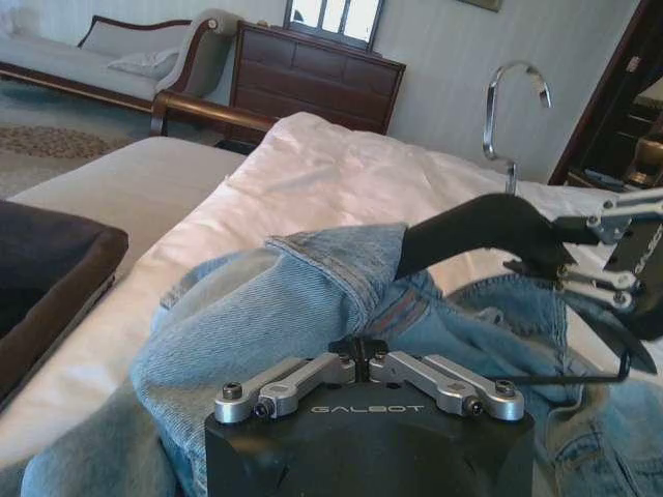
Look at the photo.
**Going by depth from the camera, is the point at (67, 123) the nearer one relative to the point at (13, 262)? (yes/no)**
No

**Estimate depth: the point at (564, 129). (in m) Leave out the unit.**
3.30

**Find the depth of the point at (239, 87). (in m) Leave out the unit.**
2.82

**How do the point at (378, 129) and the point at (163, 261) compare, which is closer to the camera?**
point at (163, 261)

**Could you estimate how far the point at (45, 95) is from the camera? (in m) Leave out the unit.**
3.01

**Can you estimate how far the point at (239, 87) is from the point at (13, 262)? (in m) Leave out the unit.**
2.68

